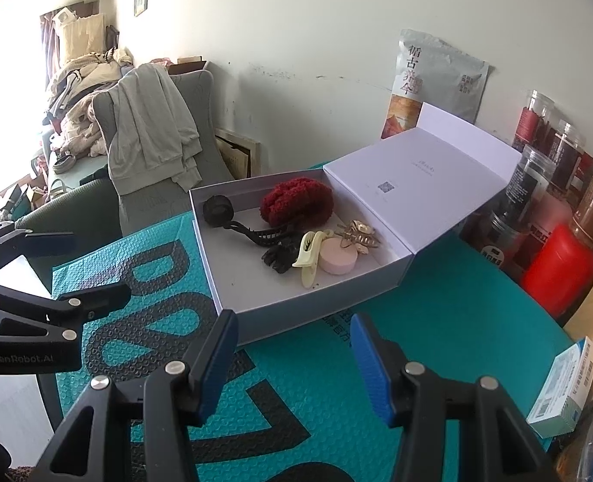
camera range to the point at [150, 328] ... 0.254 m
the point at [409, 208] or the point at [177, 306] farther away ... the point at [409, 208]
relative depth the point at [355, 253] wrt the point at [366, 284] ... 0.052 m
the point at [219, 268] vs the point at [219, 229] nearer camera ... the point at [219, 268]
